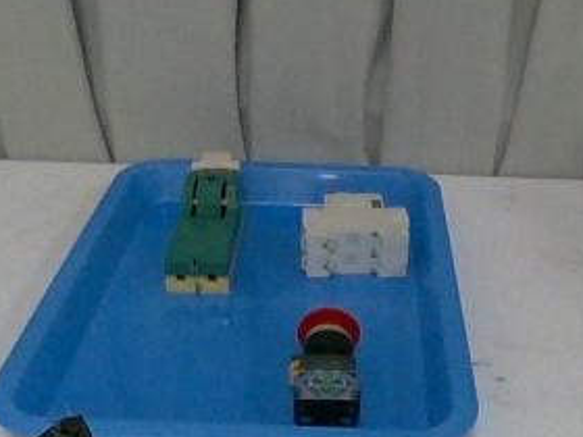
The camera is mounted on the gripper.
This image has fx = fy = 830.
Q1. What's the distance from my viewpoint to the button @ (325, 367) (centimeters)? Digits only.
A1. 46.0

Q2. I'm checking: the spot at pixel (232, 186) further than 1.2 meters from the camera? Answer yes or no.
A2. no

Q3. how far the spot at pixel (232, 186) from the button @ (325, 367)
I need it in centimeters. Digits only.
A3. 21.7

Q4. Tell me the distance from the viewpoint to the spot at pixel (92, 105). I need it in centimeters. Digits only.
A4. 71.1

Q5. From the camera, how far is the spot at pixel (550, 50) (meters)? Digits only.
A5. 0.668

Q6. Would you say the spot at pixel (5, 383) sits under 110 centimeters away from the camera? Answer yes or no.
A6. yes

